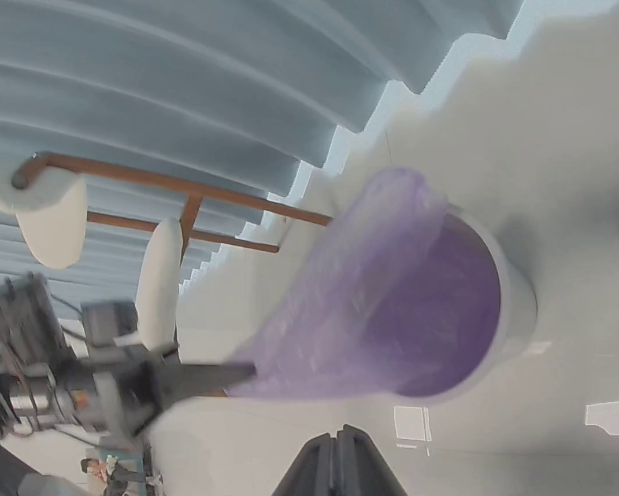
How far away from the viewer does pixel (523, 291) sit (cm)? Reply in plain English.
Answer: In this image, the depth of pixel (523, 291) is roughly 32.2 cm.
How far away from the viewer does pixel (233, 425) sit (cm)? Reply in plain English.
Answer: In this image, the depth of pixel (233, 425) is roughly 112.6 cm.
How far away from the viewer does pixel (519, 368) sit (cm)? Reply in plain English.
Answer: In this image, the depth of pixel (519, 368) is roughly 37.4 cm.
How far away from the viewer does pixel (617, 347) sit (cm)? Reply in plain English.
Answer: In this image, the depth of pixel (617, 347) is roughly 26.5 cm.
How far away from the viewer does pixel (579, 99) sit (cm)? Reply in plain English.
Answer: In this image, the depth of pixel (579, 99) is roughly 36.3 cm.
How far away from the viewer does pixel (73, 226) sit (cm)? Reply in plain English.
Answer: In this image, the depth of pixel (73, 226) is roughly 59.6 cm.
